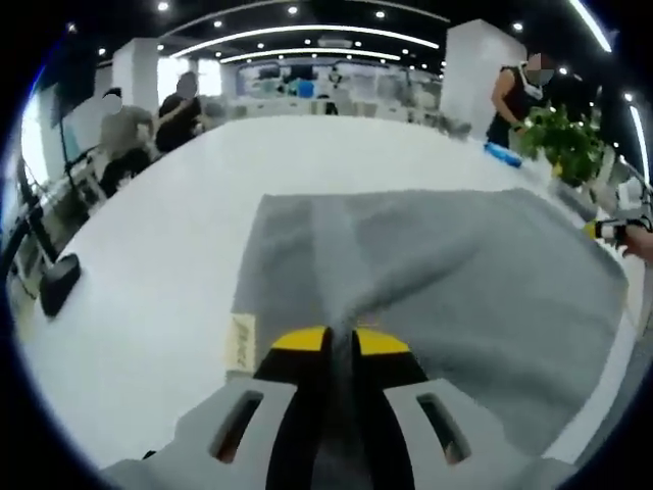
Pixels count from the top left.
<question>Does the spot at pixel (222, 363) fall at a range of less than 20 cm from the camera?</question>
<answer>Yes</answer>
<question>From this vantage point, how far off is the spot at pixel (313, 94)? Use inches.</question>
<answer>It's roughly 95.6 in from the lens.</answer>
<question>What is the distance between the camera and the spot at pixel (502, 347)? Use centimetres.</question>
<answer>Looks like 10.5 cm.</answer>
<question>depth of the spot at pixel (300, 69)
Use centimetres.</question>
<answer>383.3 cm, roughly.</answer>
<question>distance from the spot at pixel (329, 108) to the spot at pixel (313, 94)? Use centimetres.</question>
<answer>Roughly 52.3 cm in a straight line.</answer>
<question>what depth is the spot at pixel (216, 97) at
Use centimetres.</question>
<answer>168.6 cm, roughly.</answer>
